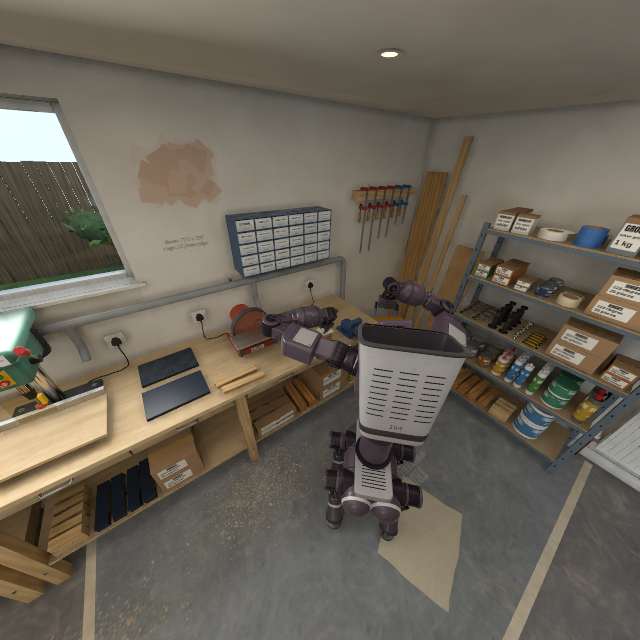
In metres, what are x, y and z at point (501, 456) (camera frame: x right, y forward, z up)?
(1.441, 1.928, -1.084)

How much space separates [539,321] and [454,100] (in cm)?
168.4

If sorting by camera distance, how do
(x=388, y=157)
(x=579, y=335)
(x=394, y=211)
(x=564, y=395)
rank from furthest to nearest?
1. (x=394, y=211)
2. (x=388, y=157)
3. (x=564, y=395)
4. (x=579, y=335)

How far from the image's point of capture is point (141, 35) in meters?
0.732

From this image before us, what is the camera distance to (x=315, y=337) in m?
1.139

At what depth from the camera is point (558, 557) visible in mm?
1443

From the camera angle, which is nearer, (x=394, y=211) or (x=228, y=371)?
(x=228, y=371)

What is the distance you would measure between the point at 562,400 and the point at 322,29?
232.1 centimetres

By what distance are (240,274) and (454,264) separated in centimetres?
192.4

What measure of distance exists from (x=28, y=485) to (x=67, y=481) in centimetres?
13.4

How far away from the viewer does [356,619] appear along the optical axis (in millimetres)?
1231

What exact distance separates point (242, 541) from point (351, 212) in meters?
2.416

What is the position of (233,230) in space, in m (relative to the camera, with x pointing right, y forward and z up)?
(-0.512, 1.438, 0.530)

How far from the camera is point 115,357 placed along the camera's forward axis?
4.877 ft

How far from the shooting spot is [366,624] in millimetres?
1219

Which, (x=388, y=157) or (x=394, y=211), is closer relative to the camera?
(x=388, y=157)

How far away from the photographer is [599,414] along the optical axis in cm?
176.0

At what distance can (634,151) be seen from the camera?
4.388 feet

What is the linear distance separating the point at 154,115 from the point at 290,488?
2266mm

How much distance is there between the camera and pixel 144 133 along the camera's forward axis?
1.114m

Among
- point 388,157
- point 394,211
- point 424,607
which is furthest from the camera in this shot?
point 394,211

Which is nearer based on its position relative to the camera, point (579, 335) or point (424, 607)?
point (424, 607)

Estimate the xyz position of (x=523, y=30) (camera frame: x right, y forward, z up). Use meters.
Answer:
(0.536, 0.640, 0.763)
